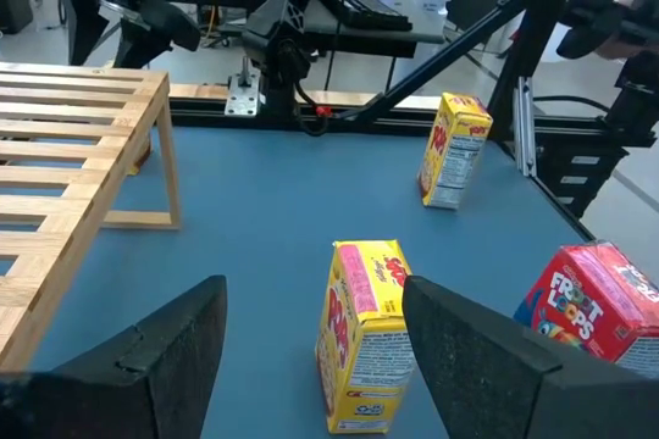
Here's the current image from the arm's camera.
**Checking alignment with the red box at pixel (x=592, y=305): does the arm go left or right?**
right

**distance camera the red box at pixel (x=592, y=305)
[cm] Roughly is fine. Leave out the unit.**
24

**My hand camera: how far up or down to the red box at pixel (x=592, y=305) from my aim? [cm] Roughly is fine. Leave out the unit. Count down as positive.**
+7

